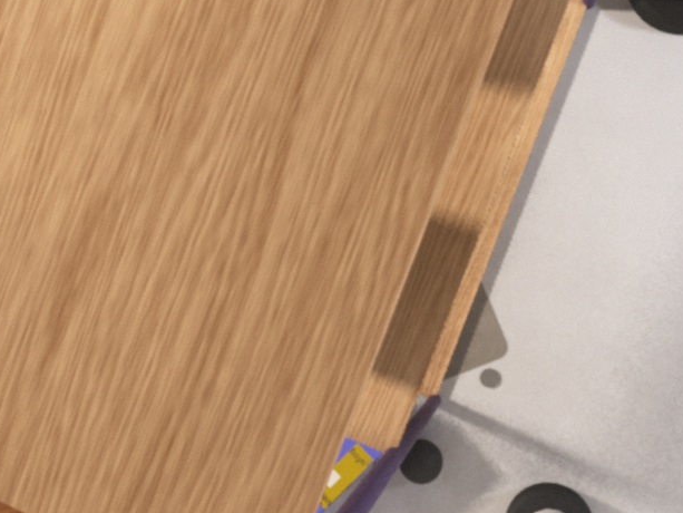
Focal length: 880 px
more distant: the point at (454, 106) or the ball at (422, 462):
The ball at (422, 462).
the coin at (489, 377) depth value:
85.4 centimetres.
depth order the point at (435, 235) vs the point at (550, 496) - farther:
The point at (550, 496).
the point at (343, 340) vs the point at (626, 269) closest:
The point at (343, 340).
depth order the point at (534, 501) vs the point at (120, 149) - farther:
The point at (534, 501).
est. distance the ball at (422, 462) to the coin at (489, 377):
10.6 centimetres.
